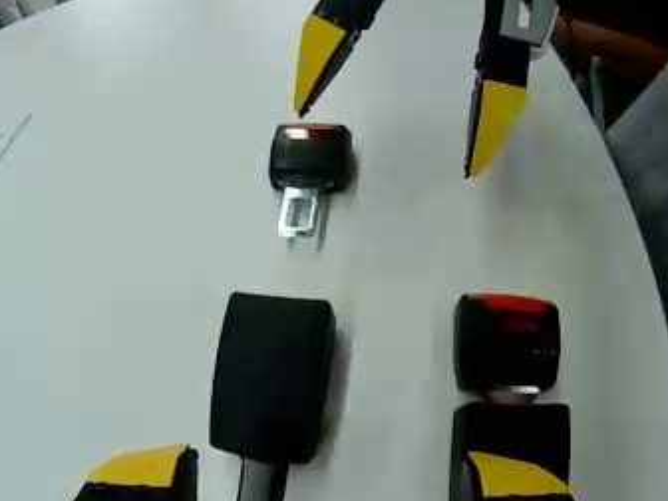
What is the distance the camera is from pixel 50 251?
257 mm

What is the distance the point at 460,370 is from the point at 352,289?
0.242 feet

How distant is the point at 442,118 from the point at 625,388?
0.227 metres

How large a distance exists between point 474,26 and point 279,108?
0.246m

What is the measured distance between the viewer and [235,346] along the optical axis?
181 millimetres

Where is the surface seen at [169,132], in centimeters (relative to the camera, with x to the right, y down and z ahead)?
(-13.3, -9.7, 31.5)

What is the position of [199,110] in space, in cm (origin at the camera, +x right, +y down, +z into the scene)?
(-11.3, -11.9, 32.8)

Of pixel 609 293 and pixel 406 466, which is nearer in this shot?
pixel 406 466

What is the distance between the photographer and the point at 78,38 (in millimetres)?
474

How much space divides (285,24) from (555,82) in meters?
0.286

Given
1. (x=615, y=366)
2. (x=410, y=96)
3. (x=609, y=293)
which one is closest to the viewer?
(x=615, y=366)

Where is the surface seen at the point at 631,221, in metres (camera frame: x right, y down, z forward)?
(0.209, -0.020, 0.241)

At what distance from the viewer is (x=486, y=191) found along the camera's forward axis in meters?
0.260

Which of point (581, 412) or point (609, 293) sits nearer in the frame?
point (581, 412)

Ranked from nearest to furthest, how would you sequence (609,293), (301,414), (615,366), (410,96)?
1. (301,414)
2. (615,366)
3. (609,293)
4. (410,96)

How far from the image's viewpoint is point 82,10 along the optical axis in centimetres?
55.3

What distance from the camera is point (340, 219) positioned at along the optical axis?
9.99 inches

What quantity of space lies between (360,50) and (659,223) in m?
0.298

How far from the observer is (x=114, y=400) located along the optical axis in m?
0.197

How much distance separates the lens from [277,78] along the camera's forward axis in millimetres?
345

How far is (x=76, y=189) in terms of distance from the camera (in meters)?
0.289

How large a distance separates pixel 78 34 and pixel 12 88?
0.435 feet

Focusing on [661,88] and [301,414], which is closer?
[301,414]
